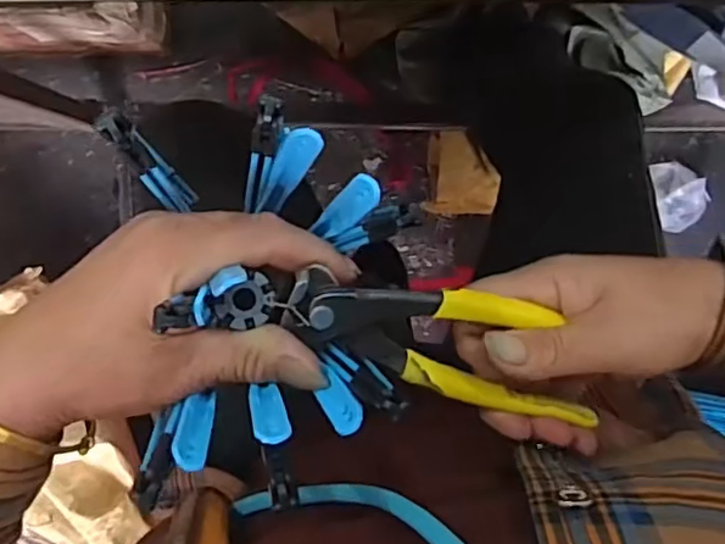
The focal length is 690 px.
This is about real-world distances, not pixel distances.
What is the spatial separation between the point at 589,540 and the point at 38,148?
3.225 ft

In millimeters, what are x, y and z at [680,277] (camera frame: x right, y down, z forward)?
(132, 2, 284)

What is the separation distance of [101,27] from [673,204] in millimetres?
819

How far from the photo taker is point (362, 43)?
39.26 inches

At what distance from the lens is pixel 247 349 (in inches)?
9.84

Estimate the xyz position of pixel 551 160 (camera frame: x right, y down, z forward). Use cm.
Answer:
(17.0, -9.9, 62.2)

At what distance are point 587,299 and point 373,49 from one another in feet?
2.589

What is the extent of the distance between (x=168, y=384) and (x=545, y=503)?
0.141 metres

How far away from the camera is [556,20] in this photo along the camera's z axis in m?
0.899

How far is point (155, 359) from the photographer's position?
0.242 m

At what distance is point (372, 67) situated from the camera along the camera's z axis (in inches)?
39.81

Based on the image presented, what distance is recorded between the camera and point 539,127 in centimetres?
64.2

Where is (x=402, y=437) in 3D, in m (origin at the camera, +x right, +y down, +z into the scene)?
(0.020, 0.082, 0.340)

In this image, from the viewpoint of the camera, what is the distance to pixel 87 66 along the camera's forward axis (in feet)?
3.409

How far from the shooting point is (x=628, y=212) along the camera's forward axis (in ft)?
1.823

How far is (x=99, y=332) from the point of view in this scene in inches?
9.28
